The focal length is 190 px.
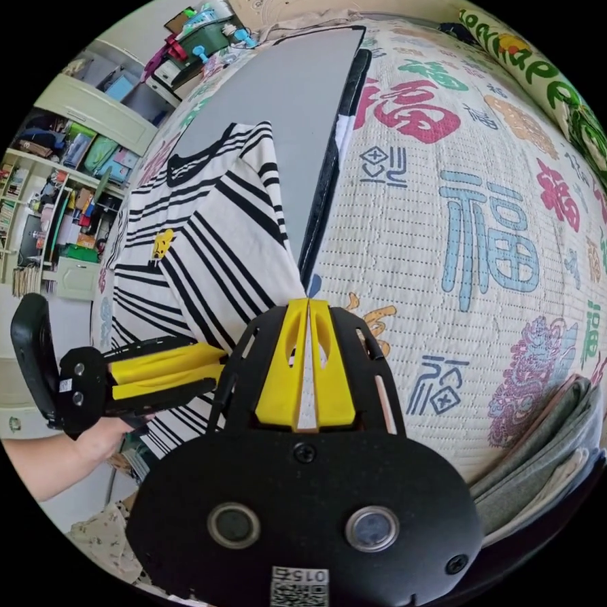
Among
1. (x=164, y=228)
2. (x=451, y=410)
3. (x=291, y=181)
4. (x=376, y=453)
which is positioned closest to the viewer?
(x=376, y=453)

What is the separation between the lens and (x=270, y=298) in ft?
0.790

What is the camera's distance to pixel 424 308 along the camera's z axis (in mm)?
209

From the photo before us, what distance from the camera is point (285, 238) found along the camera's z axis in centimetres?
24.2

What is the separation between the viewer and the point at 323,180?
0.815 ft

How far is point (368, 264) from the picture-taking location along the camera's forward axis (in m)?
0.232

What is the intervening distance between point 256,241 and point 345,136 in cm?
23.5

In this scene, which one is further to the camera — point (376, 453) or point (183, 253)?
point (183, 253)

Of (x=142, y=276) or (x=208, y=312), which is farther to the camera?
(x=142, y=276)

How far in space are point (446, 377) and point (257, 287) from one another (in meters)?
0.273

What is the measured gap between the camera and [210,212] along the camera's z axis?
304mm

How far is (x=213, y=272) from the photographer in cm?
28.4

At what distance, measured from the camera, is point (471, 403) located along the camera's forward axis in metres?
0.175

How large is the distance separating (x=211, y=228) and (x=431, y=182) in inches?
14.12

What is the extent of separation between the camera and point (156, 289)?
351 mm

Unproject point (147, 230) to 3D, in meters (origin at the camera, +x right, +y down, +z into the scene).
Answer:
(-0.429, -0.203, 0.406)

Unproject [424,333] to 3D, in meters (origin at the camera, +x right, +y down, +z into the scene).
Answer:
(0.149, 0.036, 0.207)

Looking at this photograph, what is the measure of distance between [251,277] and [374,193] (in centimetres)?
20.9

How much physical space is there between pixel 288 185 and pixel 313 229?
3.44 inches

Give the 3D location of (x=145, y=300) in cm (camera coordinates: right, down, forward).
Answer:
(-37.7, -1.1, 36.9)

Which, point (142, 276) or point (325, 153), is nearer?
point (325, 153)

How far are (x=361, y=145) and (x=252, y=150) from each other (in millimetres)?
183

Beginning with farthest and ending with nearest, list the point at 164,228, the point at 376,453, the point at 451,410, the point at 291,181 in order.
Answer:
the point at 164,228, the point at 291,181, the point at 451,410, the point at 376,453
